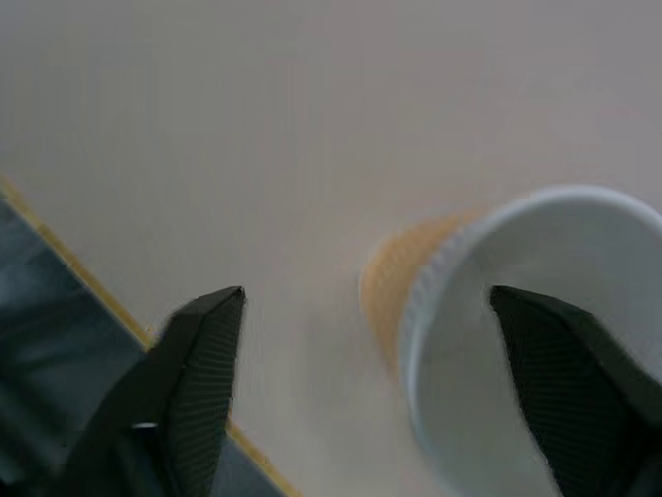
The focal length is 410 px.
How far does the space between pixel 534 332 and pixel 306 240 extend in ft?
0.337

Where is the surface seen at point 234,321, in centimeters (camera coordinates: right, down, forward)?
(-2.1, 1.7, 9.3)

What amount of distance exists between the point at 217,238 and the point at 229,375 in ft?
0.287

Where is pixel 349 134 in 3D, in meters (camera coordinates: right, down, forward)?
(0.010, -0.047, 0.169)

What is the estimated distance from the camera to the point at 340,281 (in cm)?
17.5

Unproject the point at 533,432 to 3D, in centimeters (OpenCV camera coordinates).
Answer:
(4.4, 3.9, 8.5)

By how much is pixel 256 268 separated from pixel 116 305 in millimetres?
57

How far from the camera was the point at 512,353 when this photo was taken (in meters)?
0.095

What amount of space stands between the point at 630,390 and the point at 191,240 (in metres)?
0.145

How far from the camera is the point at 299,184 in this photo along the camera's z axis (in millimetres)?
168

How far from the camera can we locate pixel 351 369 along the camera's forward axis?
0.178 meters

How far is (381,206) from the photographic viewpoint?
175mm

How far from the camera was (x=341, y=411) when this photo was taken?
179 mm

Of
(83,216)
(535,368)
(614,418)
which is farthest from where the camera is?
(83,216)

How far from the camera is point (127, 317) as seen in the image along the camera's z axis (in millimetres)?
163

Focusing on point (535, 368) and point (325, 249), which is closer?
point (535, 368)

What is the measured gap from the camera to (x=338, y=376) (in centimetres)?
17.8

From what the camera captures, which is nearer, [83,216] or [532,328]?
[532,328]

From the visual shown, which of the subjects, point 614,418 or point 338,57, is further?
point 338,57

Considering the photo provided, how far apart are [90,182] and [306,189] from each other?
8.3cm

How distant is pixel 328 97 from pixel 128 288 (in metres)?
0.111

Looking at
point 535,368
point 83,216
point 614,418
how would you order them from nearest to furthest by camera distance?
point 614,418, point 535,368, point 83,216

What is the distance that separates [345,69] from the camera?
166 mm
